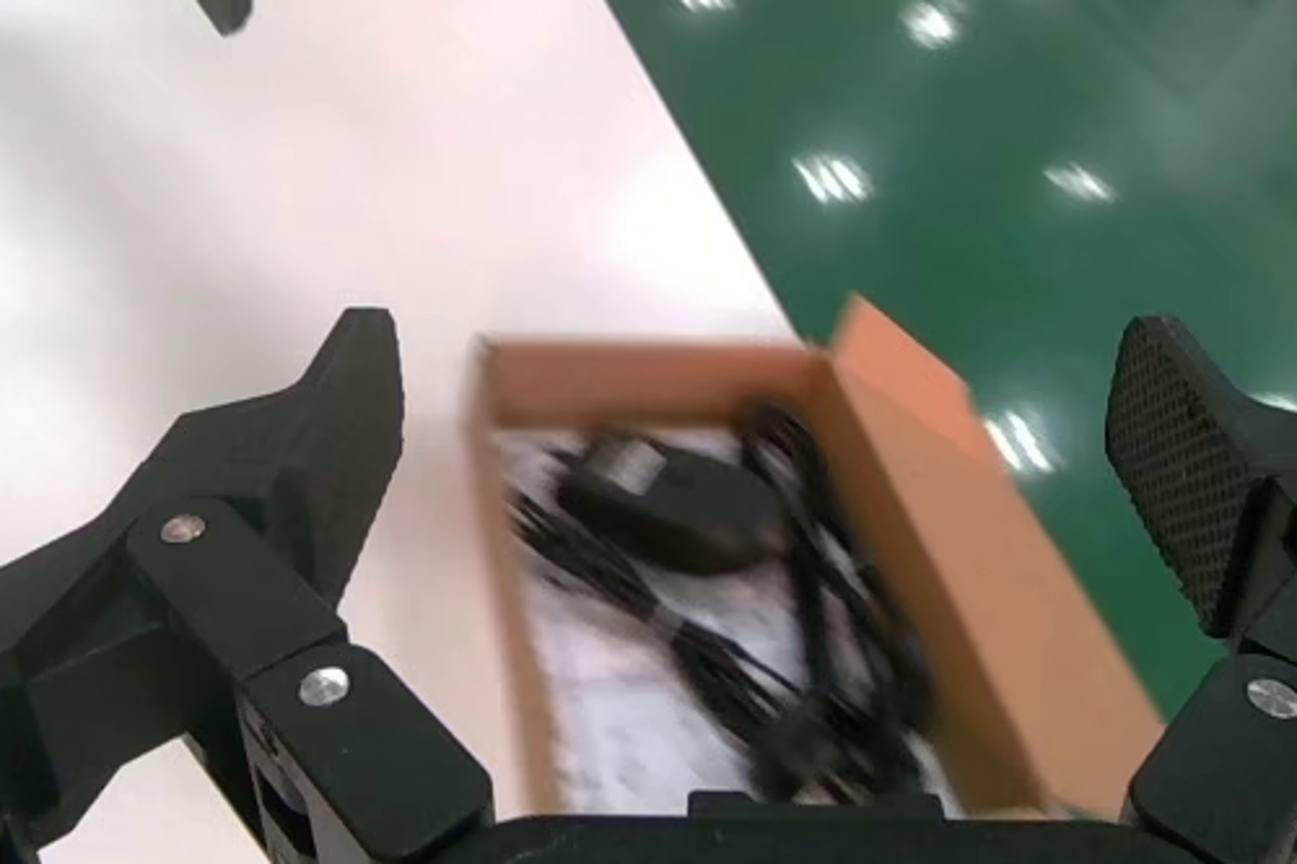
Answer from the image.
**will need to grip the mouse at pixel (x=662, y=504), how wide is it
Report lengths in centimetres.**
I'd estimate 5.3 cm.

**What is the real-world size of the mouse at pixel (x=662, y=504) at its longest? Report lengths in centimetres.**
10.3 cm.

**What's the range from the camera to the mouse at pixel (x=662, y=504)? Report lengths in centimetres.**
Somewhere near 48.4 cm.

